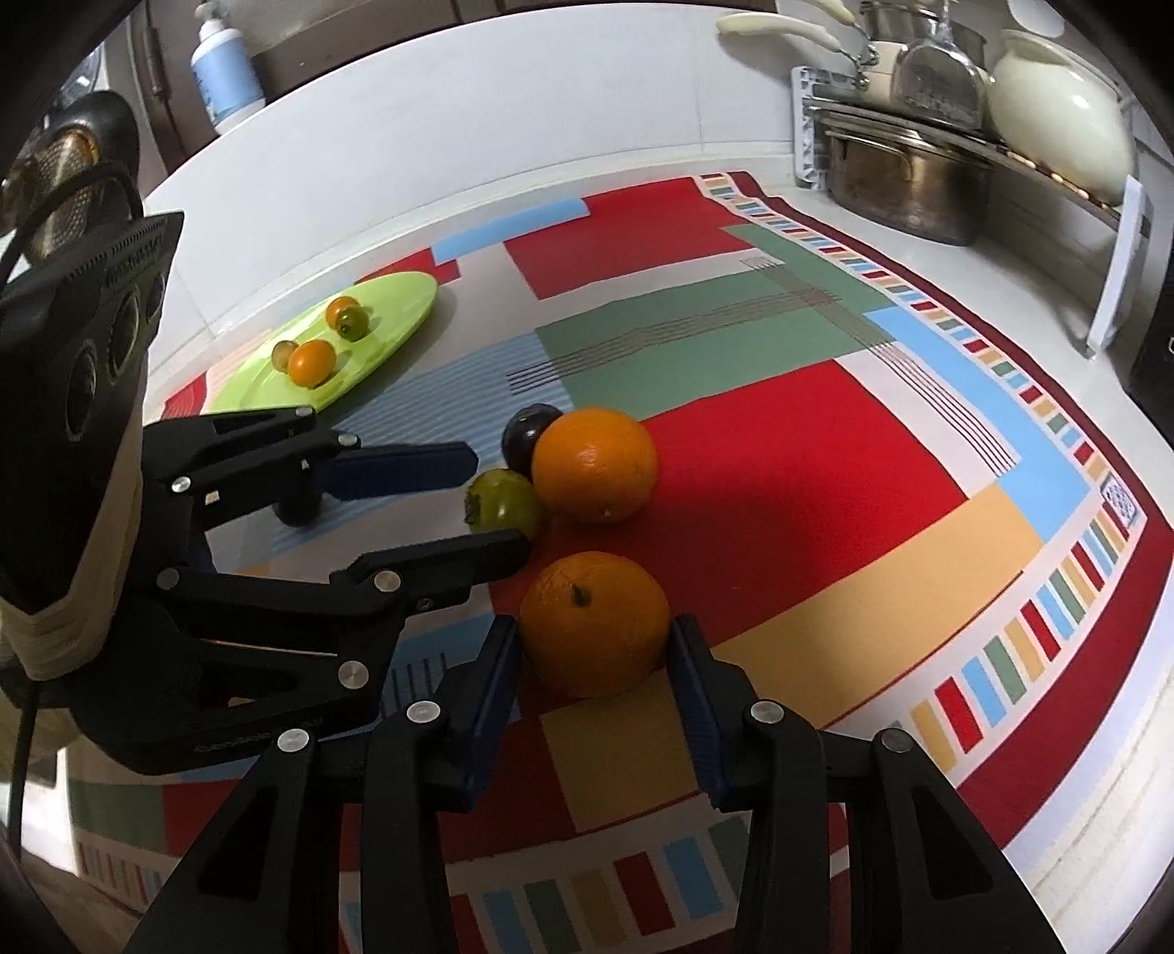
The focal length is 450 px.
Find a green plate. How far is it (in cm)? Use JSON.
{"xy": [397, 303], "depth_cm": 30.5}
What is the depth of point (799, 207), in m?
0.355
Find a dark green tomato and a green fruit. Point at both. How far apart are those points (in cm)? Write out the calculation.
Dark green tomato: at (519, 439), depth ≈ 16.3 cm
Green fruit: at (499, 501), depth ≈ 14.4 cm
Difference in the image plane ≈ 2.3 cm
Depth difference = 16.3 - 14.4 = 1.9 cm
Distance = √(difference in the image plane² + depth difference²) = √(2.3² + 1.9²) = 3.0 cm
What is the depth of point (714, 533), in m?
0.151
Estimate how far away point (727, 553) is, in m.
0.145
